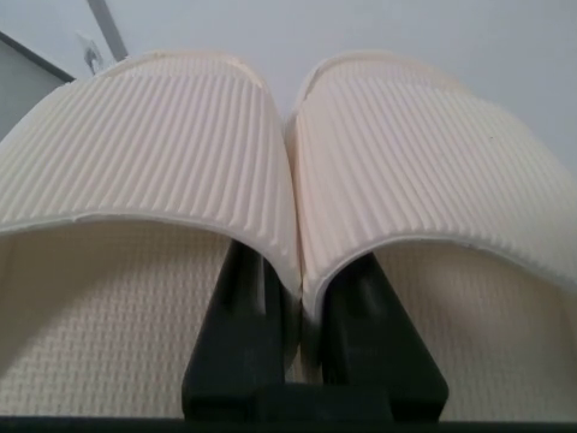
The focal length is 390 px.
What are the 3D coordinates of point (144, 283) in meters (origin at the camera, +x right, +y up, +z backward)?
(-0.046, -0.021, -0.124)

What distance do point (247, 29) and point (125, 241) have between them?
63.7cm

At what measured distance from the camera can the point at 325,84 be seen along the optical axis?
0.15 metres

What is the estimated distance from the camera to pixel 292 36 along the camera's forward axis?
608mm

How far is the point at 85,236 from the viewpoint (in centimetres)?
12.6

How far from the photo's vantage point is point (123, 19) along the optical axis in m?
0.90

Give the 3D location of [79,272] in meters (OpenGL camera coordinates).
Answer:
(-0.066, -0.018, -0.121)

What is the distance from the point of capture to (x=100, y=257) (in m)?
0.12

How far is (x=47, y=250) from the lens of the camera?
0.394 feet

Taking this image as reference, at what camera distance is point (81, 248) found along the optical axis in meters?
0.12

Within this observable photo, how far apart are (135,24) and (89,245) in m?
0.93

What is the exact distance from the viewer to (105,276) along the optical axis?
12.2cm

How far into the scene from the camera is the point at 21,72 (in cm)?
154.1

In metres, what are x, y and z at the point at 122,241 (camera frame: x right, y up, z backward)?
(-0.056, -0.008, -0.129)
